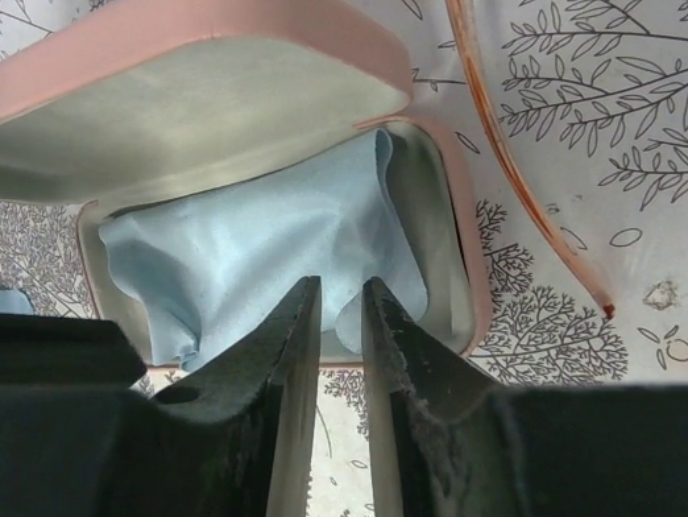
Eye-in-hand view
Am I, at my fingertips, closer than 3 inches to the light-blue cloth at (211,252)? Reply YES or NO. YES
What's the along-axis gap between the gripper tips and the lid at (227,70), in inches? 0.8
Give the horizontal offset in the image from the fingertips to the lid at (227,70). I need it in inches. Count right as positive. -0.9
